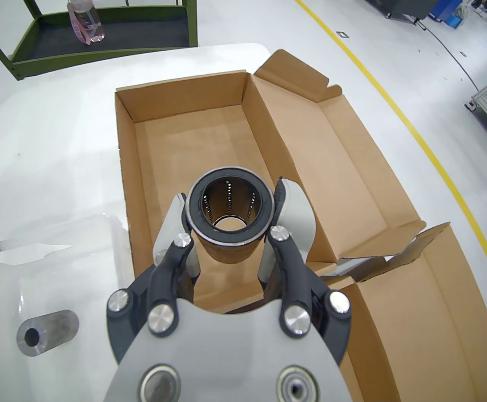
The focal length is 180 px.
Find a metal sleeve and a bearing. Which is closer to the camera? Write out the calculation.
Metal sleeve: pixel (47, 332), depth: about 16.3 cm
Bearing: pixel (230, 244), depth: about 9.5 cm
Compare the depths: 9.5 < 16.3
Closer to the camera: bearing
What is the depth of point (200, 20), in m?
1.461
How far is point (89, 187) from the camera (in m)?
0.272
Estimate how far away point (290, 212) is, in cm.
9.9
